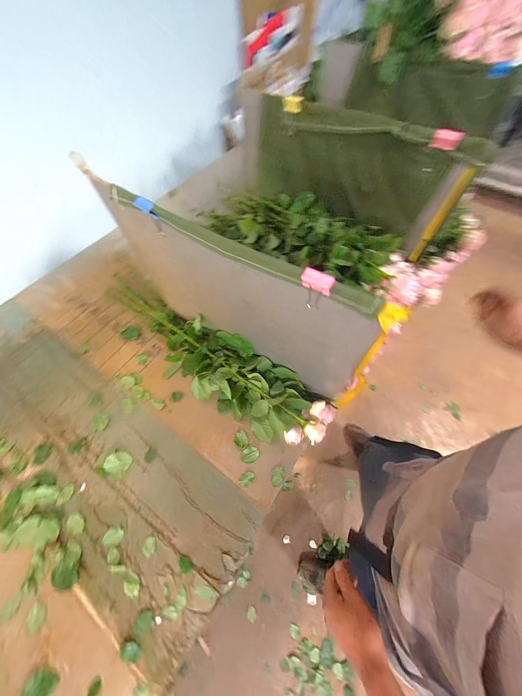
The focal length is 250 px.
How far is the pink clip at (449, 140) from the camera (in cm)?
41.5
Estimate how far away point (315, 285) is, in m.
0.264
